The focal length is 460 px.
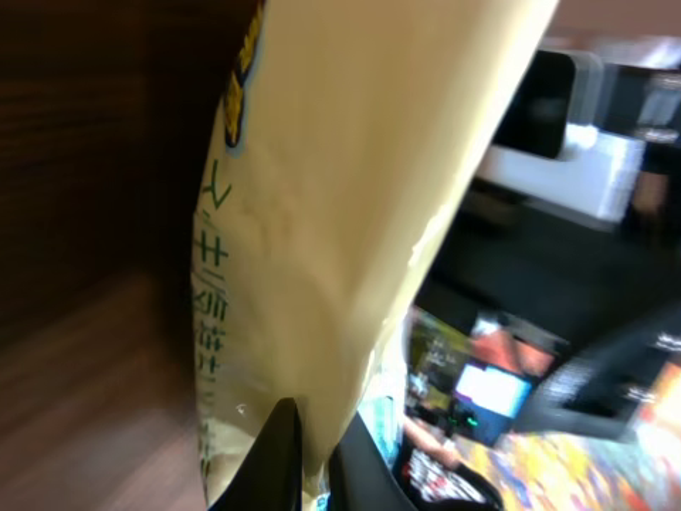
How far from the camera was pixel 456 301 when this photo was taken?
214 millimetres

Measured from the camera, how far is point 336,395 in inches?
3.09

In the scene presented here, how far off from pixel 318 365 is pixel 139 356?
0.174 feet

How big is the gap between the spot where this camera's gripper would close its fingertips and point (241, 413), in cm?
1.9

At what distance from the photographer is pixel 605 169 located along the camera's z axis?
0.575ft

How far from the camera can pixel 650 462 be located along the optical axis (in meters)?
2.216

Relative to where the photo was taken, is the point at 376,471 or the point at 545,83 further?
the point at 545,83

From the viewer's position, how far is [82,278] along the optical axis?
0.277 ft

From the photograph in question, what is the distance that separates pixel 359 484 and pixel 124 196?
66mm

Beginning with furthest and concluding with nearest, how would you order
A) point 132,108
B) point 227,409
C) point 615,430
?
point 615,430 → point 227,409 → point 132,108

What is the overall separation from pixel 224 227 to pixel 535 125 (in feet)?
0.444

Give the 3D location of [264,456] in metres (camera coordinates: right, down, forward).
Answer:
(-0.011, 0.030, 0.068)

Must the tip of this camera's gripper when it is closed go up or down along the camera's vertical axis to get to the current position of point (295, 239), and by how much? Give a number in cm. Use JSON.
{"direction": "up", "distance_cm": 3.7}

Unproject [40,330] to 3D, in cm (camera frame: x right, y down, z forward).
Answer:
(-5.4, 1.3, 8.0)

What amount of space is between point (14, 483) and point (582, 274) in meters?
0.182

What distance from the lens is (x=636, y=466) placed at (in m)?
2.238

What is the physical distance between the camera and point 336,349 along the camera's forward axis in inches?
3.15

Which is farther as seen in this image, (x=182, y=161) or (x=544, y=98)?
(x=544, y=98)

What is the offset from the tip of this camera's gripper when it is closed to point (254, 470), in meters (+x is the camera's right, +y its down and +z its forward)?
(-0.006, -0.004, -0.031)

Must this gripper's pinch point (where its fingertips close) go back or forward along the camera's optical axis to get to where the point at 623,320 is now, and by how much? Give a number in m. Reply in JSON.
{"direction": "forward", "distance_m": 0.045}

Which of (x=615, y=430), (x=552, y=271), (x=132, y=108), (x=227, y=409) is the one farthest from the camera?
(x=552, y=271)

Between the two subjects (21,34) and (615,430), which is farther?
(615,430)

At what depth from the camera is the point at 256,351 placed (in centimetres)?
9.6

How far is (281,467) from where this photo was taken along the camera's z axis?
0.217 feet

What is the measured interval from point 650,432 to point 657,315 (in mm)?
2604

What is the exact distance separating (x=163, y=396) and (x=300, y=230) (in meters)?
0.076

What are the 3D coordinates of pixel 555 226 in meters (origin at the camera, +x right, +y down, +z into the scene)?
(0.082, -0.011, 0.180)
